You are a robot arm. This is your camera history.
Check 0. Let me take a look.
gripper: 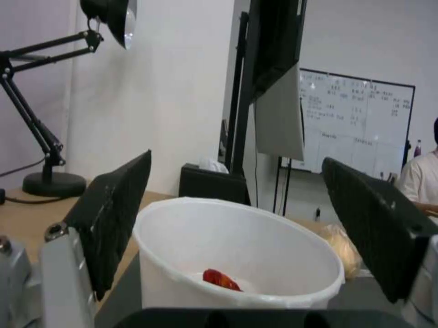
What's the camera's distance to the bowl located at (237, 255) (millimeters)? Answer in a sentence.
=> The range from the camera to the bowl located at (237, 255) is 348mm.
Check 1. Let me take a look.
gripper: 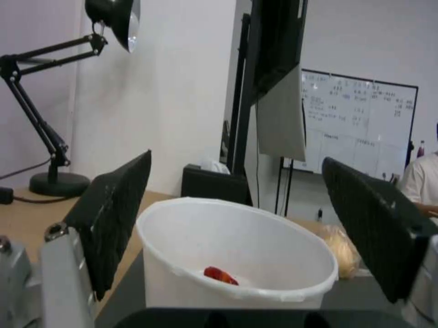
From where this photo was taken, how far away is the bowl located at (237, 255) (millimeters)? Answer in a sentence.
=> The distance between the lens and the bowl located at (237, 255) is 358mm.
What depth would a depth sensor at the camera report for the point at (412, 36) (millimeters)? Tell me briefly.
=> The point at (412, 36) lies at roughly 2732mm from the camera.
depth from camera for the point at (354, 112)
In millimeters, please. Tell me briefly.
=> The point at (354, 112) lies at roughly 2745mm from the camera.
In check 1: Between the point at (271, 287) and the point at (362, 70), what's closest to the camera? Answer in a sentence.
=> In the depth comparison of the point at (271, 287) and the point at (362, 70), the closer one is the point at (271, 287).
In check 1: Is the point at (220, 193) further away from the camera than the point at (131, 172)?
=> Yes.
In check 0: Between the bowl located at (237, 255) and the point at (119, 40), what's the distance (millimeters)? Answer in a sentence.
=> The Euclidean distance from the bowl located at (237, 255) to the point at (119, 40) measures 535mm.
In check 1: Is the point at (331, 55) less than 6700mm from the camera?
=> Yes.
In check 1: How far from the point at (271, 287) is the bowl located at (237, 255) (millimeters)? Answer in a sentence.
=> The distance of the bowl located at (237, 255) from the point at (271, 287) is about 65mm.
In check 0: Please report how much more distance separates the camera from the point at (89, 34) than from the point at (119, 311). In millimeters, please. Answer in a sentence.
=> The difference in camera distance, the point at (89, 34) minus the point at (119, 311), is 335mm.
